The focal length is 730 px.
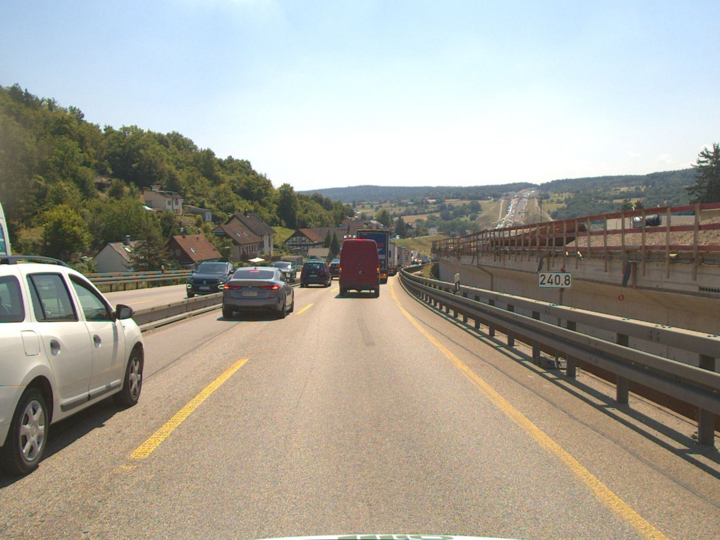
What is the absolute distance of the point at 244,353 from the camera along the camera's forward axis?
12.7 metres

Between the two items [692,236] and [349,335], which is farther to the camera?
[692,236]

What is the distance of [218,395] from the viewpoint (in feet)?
28.2

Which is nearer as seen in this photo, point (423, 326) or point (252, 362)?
point (252, 362)

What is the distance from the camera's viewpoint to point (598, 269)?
89.1 feet

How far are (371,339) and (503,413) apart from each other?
302 inches

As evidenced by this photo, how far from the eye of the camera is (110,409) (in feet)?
23.9

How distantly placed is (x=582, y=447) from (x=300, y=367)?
17.7 ft

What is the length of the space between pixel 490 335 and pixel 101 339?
1091 centimetres

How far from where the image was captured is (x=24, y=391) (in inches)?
201

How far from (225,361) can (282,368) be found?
3.91 feet

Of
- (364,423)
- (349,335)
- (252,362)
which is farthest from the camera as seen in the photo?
(349,335)

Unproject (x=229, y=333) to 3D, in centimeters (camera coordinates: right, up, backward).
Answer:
(-295, -136, -1639)

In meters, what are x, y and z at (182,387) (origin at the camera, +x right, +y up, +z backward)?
(-2.23, -1.40, -9.09)

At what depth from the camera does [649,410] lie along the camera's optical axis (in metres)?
7.97

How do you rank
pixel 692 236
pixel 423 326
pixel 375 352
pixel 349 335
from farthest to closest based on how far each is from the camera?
pixel 692 236, pixel 423 326, pixel 349 335, pixel 375 352

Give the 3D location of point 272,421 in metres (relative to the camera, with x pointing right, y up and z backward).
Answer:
(-0.86, -1.42, -7.16)

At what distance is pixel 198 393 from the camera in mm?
8728

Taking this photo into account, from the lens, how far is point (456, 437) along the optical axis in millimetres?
6696

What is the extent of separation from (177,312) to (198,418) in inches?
503

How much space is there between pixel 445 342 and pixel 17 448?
1034 cm

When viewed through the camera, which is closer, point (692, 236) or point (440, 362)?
point (440, 362)

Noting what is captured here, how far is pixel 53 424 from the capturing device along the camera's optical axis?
18.9 feet
